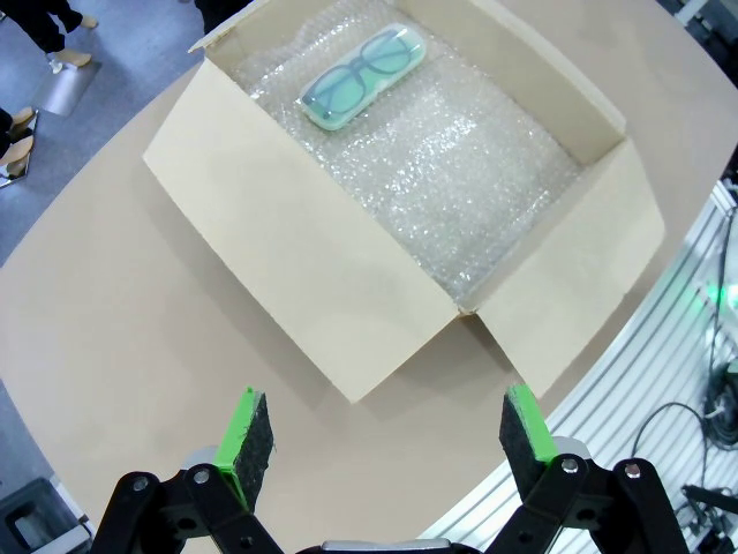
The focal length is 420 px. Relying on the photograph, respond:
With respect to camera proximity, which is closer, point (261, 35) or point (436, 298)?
point (436, 298)

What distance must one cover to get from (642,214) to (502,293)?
0.198 metres

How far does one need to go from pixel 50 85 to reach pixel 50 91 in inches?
1.65

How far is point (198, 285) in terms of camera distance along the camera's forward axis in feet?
1.384

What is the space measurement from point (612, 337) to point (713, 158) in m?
0.355

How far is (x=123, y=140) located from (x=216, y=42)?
0.186 m

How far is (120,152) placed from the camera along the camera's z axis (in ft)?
1.445

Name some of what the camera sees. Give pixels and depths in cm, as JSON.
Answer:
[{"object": "box", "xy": [290, 255], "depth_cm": 35.5}]

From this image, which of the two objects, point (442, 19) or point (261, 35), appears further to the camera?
point (442, 19)

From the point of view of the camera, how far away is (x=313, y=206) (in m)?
0.342

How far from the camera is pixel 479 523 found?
1.684ft

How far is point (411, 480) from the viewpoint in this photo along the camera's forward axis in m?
0.398

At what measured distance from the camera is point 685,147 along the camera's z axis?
1.509ft

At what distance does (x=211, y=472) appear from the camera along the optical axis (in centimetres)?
9.2

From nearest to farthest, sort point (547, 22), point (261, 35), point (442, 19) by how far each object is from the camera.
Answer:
point (261, 35), point (442, 19), point (547, 22)

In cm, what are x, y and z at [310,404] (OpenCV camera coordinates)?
(-5.8, 12.2, 40.8)

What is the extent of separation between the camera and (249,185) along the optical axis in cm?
35.7

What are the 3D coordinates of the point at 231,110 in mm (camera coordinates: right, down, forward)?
(-127, -161, 352)
